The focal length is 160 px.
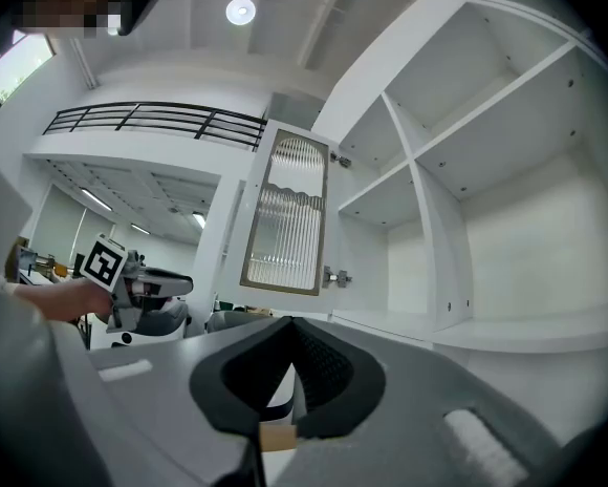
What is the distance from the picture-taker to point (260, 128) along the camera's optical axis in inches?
78.13

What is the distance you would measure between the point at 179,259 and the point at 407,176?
5.801 meters

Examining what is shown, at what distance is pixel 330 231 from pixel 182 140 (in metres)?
2.090

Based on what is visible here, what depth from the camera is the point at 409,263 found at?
467 mm

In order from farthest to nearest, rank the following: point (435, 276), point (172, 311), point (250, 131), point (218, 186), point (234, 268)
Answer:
1. point (250, 131)
2. point (218, 186)
3. point (172, 311)
4. point (234, 268)
5. point (435, 276)

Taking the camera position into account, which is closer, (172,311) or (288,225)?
(288,225)

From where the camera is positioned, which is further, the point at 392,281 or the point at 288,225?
the point at 392,281

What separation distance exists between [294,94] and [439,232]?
12.065ft

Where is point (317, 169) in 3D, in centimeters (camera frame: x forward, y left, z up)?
(51.8, -4.7, 25.5)

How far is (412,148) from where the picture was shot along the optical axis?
0.892ft

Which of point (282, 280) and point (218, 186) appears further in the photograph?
point (218, 186)

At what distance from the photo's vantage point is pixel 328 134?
1.377m

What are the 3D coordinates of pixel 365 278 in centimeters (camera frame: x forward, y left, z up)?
(48.8, -19.7, -11.2)

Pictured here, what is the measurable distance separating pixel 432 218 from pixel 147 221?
572.3 centimetres

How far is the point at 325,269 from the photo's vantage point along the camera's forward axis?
44.4 cm

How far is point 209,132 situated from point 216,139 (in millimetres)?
145

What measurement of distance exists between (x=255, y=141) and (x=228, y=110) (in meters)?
0.736

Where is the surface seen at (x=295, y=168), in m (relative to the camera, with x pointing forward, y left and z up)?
(0.489, 0.027, 0.245)

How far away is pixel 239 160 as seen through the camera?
61.85 inches

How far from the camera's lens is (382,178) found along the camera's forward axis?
1.113 feet

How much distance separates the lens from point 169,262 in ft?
13.429

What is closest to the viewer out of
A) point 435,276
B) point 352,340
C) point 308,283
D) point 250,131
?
point 352,340

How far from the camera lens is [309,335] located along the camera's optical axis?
0.079 m
